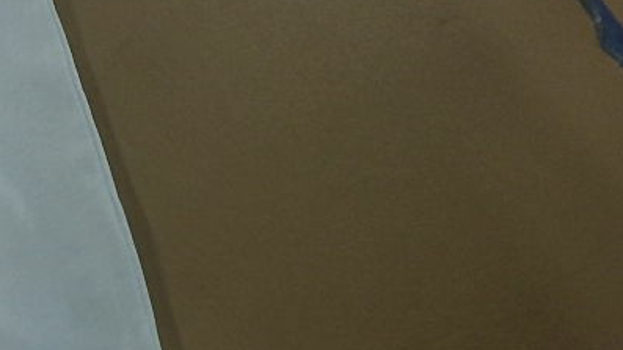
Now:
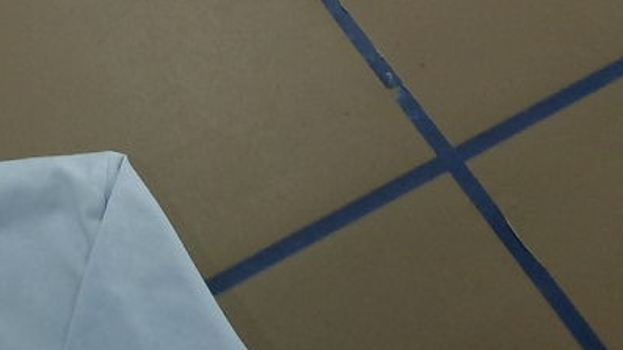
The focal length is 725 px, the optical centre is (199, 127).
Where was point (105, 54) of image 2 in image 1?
out of view
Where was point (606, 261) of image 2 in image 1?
out of view
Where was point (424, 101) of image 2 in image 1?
out of view
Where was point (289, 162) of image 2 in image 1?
out of view
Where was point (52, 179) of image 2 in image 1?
out of view
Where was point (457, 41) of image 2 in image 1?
out of view
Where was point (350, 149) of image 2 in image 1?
out of view
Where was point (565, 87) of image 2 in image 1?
out of view
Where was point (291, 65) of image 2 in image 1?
out of view
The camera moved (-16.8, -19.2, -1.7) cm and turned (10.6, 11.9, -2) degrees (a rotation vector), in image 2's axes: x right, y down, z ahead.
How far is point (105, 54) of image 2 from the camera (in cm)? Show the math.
In image 1: out of view, so can't triangulate
Estimated depth ≈ 45.1 cm
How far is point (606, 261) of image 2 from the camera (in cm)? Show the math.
In image 1: out of view, so can't triangulate
Estimated depth ≈ 36.5 cm
